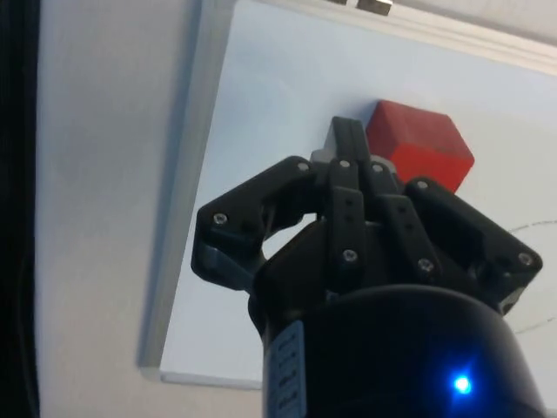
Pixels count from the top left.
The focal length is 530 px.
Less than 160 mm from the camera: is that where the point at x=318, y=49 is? no
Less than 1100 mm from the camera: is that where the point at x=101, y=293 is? yes
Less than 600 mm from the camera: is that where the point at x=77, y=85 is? yes
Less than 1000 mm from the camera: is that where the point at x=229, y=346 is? yes
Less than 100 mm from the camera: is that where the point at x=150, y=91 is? no
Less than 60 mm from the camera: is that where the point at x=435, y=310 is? no
